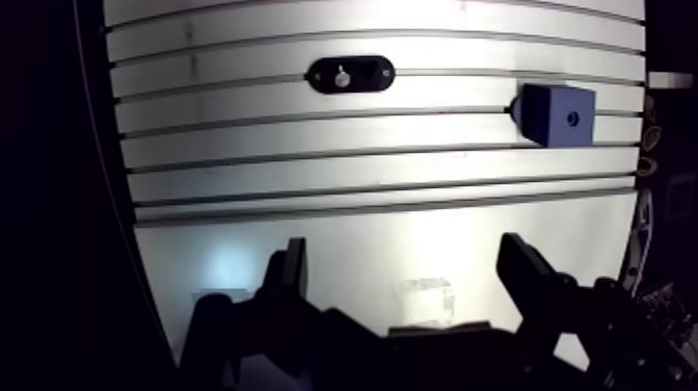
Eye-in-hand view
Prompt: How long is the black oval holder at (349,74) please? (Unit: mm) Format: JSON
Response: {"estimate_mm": 110}

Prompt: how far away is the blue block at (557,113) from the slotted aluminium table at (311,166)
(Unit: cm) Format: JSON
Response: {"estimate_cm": 31.9}

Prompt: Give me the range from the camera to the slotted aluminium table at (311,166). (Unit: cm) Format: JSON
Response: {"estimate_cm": 50.9}

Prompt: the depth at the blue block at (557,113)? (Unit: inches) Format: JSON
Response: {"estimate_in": 16.6}

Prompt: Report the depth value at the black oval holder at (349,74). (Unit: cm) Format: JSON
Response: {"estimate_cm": 45.9}

